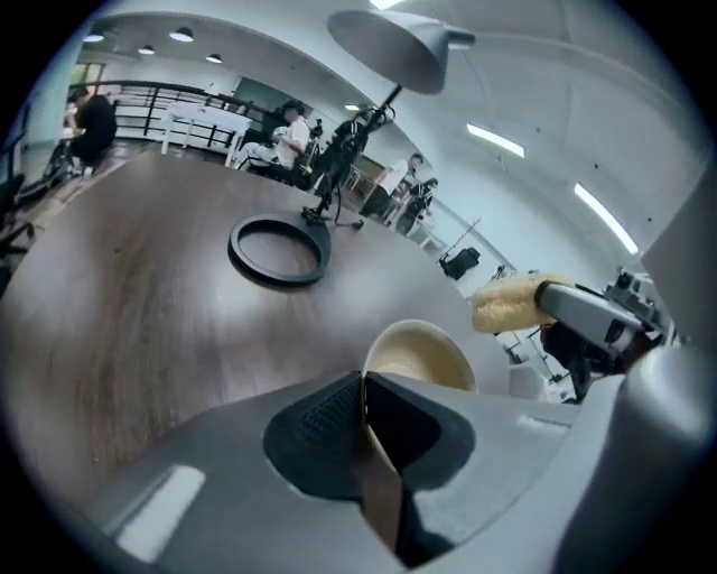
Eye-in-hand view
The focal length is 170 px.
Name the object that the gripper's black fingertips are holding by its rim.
A cream-coloured bowl or cup
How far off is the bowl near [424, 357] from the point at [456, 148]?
From the point at [456, 148] to the bowl near [424, 357] it is 509.7 cm.
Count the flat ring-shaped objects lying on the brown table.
One
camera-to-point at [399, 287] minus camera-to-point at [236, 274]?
The point at [399, 287] sits deeper in the scene than the point at [236, 274], by 21.1 cm.
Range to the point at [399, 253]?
The point at [399, 253] lies at roughly 56.7 cm from the camera.
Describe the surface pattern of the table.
It has a brown wood-grain pattern with darker streaks.
